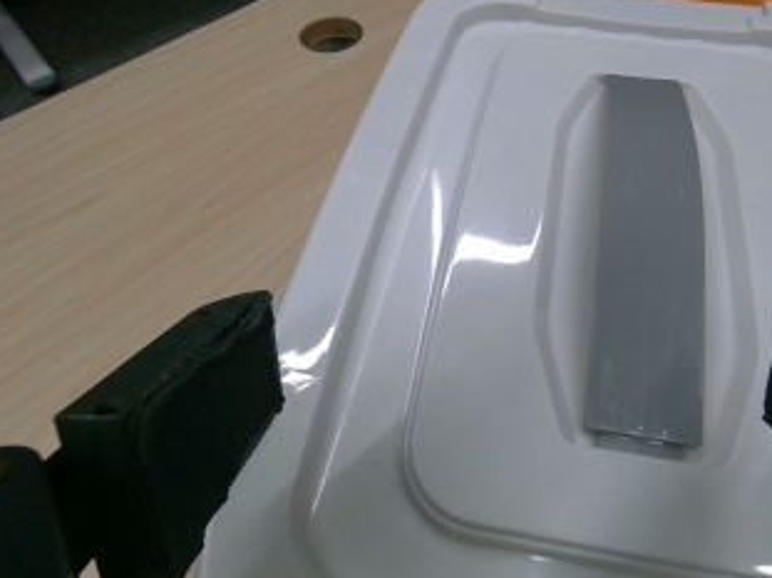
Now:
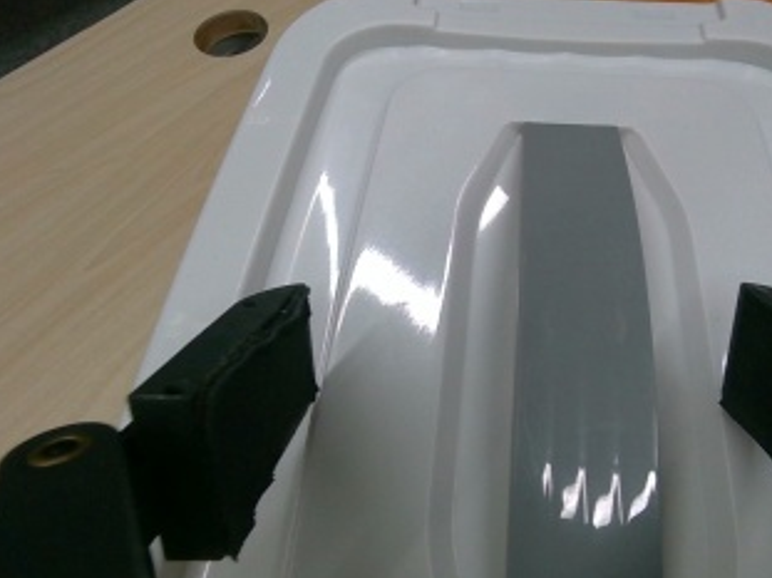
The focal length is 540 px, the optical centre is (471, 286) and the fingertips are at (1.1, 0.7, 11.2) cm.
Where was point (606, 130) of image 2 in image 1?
[672, 83]
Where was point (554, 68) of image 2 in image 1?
[630, 42]
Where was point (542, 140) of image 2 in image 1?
[620, 84]
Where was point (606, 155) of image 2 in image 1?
[672, 103]
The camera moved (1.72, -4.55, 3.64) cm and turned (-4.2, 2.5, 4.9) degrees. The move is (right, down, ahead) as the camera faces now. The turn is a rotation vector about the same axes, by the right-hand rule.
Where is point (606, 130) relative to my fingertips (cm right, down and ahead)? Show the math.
In image 1: (672, 83)
Lens distortion: small
With the camera's turn undone = (672, 83) rotated by (4.2, -2.5, -4.9) degrees = (632, 24)
Disparity in y = 24 − 130 = -106 px
Pixels from centre = 24 − 286 = -262 px
Depth = (focal length × move down − pixels from centre × move ahead) ÷ disparity = (540 × (-4.55) − (-262) × 3.64) ÷ (-106) = (-2457 − (-953.68)) ÷ (-106) = -1503.32 ÷ (-106) = 14.2 cm
Right of the camera = (x − centre x) × depth ÷ focal length = (606 − 471) × 14.2 ÷ 540 = 3.5 cm
Down from the camera = (y − centre y) × depth ÷ focal length = (130 − 286) × 14.2 ÷ 540 = -4.1 cm
From the fingertips = (right, down, depth) − fingertips = (3.5, -4.1, 14.2) − (1.1, 0.7, 11.2) = (2.4, -4.8, 3.0) cm
Would the fingertips close on that exact spot? no
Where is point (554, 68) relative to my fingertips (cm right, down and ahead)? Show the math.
In image 1: (630, 42)
Lens distortion: small
With the camera's turn undone = (630, 42) rotated by (4.2, -2.5, -4.9) degrees = (587, -17)
Disparity in y = -17 − 68 = -85 px
Pixels from centre = -17 − 286 = -303 px
Depth = (focal length × move down − pixels from centre × move ahead) ÷ disparity = (540 × (-4.55) − (-303) × 3.64) ÷ (-85) = (-2457 − (-1102.92)) ÷ (-85) = -1354.08 ÷ (-85) = 15.9 cm
Right of the camera = (x − centre x) × depth ÷ focal length = (554 − 471) × 15.9 ÷ 540 = 2.4 cm
Down from the camera = (y − centre y) × depth ÷ focal length = (68 − 286) × 15.9 ÷ 540 = -6.4 cm
From the fingertips = (right, down, depth) − fingertips = (2.4, -6.4, 15.9) − (1.1, 0.7, 11.2) = (1.3, -7.1, 4.7) cm
Would the fingertips close on that exact spot? no
